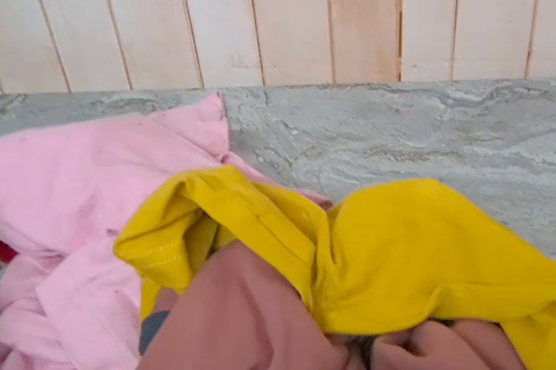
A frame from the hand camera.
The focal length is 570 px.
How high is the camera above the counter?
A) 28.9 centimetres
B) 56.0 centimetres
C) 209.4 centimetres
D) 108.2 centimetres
A
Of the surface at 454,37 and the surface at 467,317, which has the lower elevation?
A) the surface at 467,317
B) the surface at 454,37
B
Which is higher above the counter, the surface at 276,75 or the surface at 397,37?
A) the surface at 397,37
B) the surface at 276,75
A
